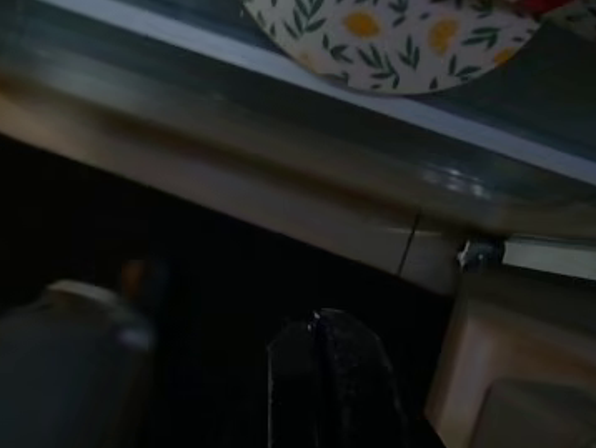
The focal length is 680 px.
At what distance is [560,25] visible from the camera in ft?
0.966

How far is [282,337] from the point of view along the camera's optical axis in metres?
0.097

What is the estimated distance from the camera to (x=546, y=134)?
30.7 cm

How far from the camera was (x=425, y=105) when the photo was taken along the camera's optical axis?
0.978 ft

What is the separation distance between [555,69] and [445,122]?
55 mm

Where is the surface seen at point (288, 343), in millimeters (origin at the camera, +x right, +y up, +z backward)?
(-2, -17, -94)

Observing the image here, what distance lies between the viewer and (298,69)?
29.1cm

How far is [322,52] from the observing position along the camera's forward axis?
0.287 meters

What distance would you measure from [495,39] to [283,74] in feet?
0.304

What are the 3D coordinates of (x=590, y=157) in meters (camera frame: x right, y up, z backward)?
(0.132, 0.030, -0.310)

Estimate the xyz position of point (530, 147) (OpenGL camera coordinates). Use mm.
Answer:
(104, 34, -306)

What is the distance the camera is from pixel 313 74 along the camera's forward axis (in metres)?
0.291

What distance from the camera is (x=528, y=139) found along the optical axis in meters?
0.306

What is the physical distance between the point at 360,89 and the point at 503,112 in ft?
0.219

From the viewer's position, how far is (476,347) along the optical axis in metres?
0.484
